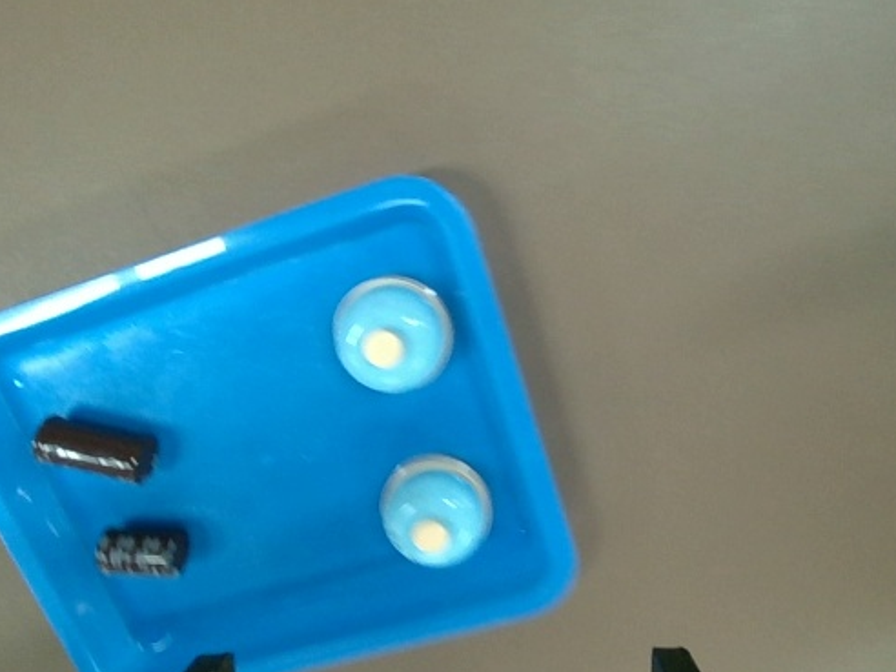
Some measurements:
the bright blue tray broader than 70 cm
Answer:
no
Depth estimate for the bright blue tray, please. Round it.
Answer:
Maybe 41 cm.
